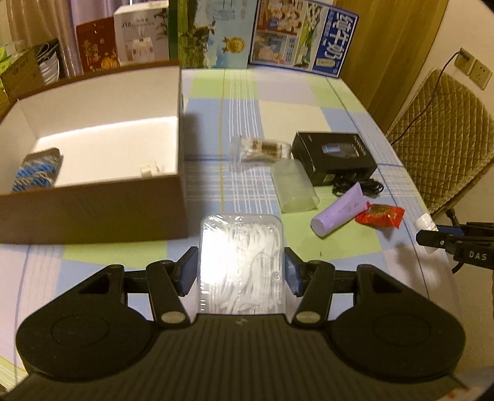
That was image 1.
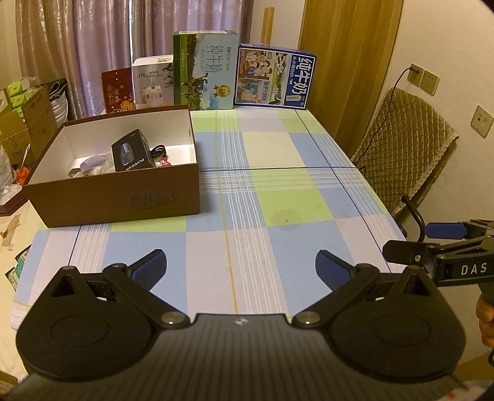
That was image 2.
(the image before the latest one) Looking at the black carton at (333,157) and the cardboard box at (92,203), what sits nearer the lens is the cardboard box.
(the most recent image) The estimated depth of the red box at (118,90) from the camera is 62.0 cm.
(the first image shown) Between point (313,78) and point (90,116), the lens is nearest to point (90,116).
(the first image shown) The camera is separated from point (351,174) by 32.6 cm.
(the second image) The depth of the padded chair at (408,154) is 75.0 cm.
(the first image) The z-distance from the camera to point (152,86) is 32.8 cm.
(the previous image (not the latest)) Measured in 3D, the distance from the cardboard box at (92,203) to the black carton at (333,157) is 31.1 cm.
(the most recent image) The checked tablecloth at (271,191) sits 48.8 cm from the camera.
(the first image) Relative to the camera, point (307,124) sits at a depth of 42.9 cm.
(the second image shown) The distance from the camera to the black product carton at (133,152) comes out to 43.7 cm.
